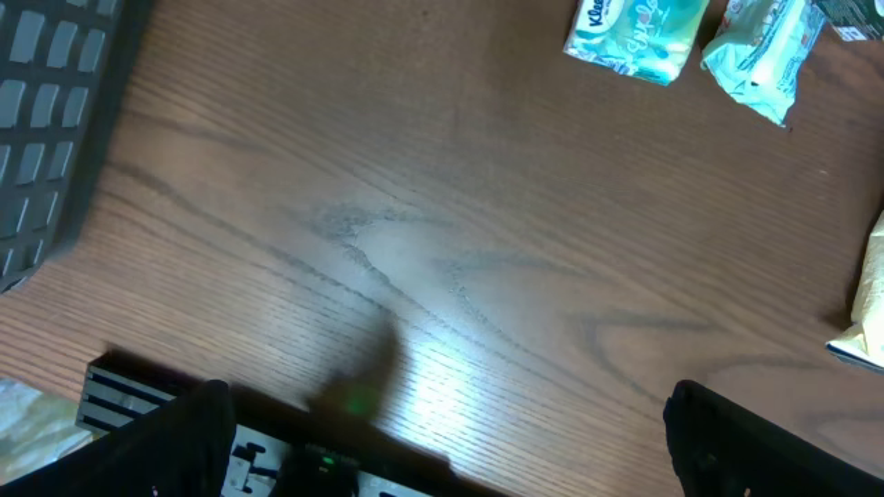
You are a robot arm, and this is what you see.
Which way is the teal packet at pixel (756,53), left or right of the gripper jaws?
right

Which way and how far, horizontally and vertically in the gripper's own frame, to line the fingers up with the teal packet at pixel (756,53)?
18.2 cm right, 6.1 cm up

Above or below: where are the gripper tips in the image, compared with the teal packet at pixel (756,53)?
below

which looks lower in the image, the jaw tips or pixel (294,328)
the jaw tips

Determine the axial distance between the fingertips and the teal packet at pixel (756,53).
21.1 cm

